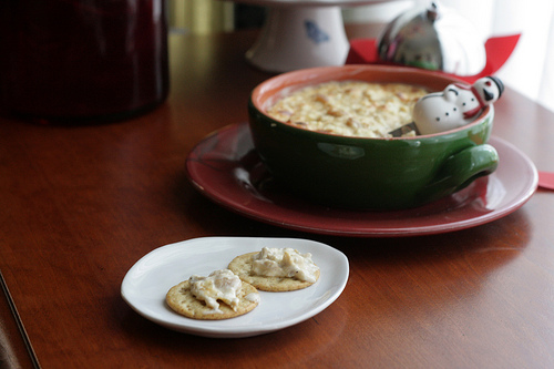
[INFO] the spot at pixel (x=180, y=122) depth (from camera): 861 millimetres.
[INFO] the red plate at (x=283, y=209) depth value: 660 millimetres.
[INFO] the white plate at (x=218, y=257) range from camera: 610 millimetres.
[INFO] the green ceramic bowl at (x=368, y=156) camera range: 642 millimetres.
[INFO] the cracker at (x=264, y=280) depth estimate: 585 millimetres.
